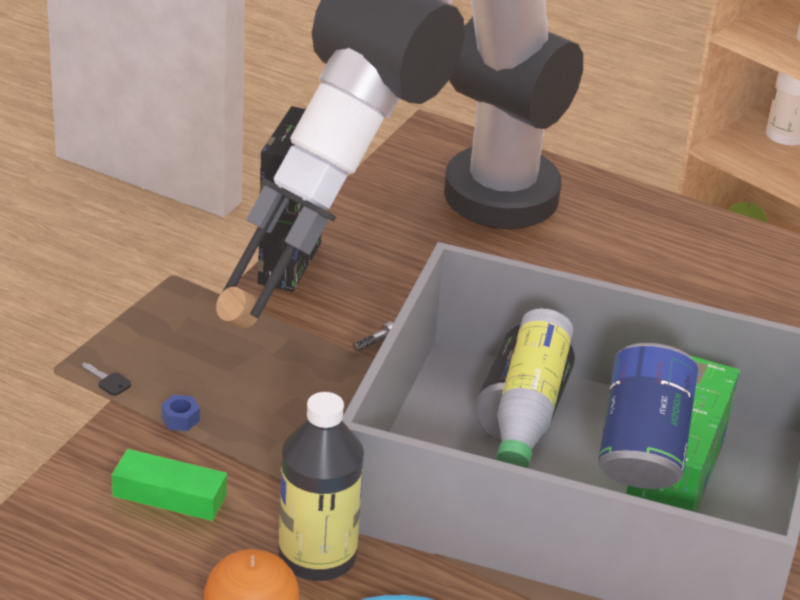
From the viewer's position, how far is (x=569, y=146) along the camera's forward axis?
12.705 ft

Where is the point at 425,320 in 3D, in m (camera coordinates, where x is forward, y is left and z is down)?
(1.821, -0.025, 0.020)

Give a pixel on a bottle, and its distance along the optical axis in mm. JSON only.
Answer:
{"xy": [532, 383], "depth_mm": 1675}

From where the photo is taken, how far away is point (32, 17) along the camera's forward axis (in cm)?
416.4

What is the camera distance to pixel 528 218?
2066 millimetres

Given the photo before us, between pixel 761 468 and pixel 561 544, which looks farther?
pixel 761 468

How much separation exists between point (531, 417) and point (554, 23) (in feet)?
9.046

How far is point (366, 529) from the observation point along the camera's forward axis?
1.664m

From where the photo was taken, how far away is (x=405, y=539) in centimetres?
165.6

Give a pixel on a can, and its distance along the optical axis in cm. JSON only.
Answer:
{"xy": [648, 416], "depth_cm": 157.8}

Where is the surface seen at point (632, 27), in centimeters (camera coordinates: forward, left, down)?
(431.0, -54.2, -63.6)

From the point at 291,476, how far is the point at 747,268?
702 mm

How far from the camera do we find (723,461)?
69.93 inches

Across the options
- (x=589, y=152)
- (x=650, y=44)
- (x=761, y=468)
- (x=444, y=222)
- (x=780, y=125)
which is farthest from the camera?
(x=650, y=44)

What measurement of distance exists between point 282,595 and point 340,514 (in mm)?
94

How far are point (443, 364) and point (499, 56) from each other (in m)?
0.341

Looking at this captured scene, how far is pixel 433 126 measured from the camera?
223.8 cm

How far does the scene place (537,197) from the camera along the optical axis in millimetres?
2064

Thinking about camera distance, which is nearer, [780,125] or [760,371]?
[760,371]
